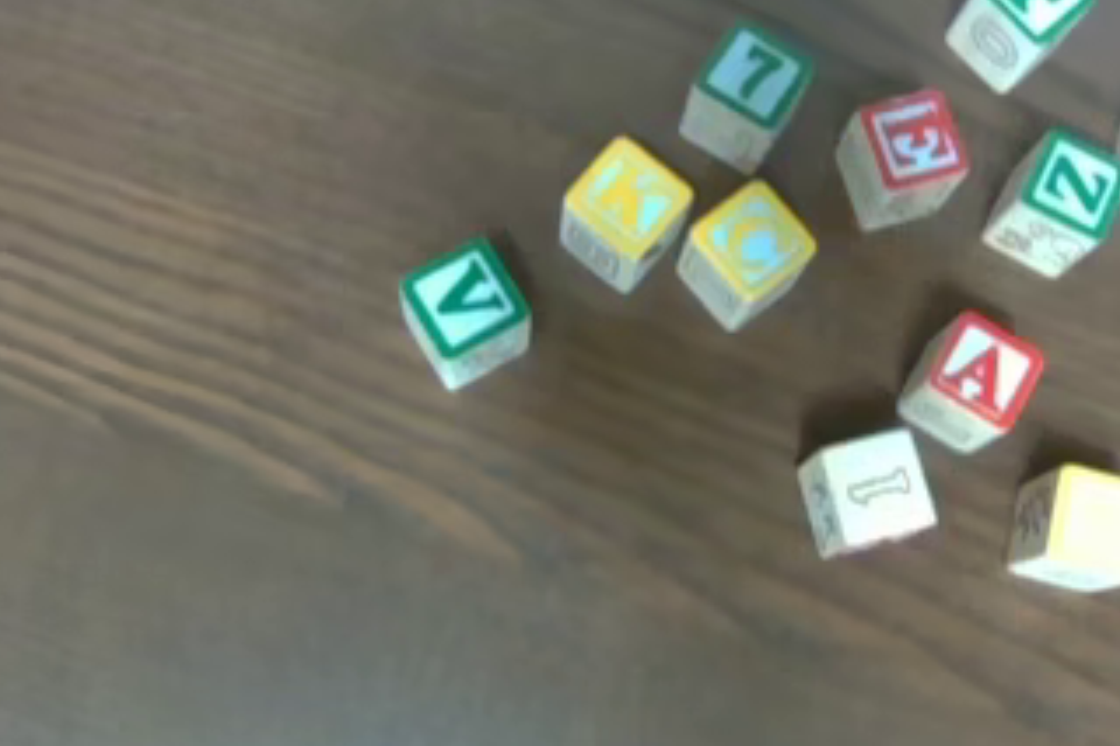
In the image, is the block at pixel (1030, 5) down or up with respect to the yellow cube at pixel (624, 208)?
Answer: up
To put the block at pixel (1030, 5) where the yellow cube at pixel (624, 208) is, should it go right or left in the photo?
Answer: left
Given a 20 mm finger opening, is the yellow cube at pixel (624, 208) too wide? Return a boolean.
Answer: true
